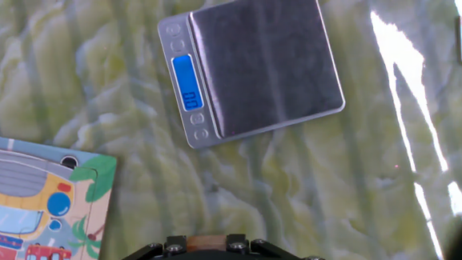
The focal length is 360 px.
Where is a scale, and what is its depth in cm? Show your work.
Position in the image: (247, 51)
Opposite edges: (173, 86), (329, 44)
Size in the image = sqrt((329 - 173)^2 + (86 - 44)^2) = 162 px
Physical size ≈ 12.7 cm
Distance = focal length * physical size / size in the image = 360 * 12.7 / 162 = 28.2 cm
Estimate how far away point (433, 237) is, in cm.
29.6
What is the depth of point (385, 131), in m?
0.297
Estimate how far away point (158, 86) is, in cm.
29.9
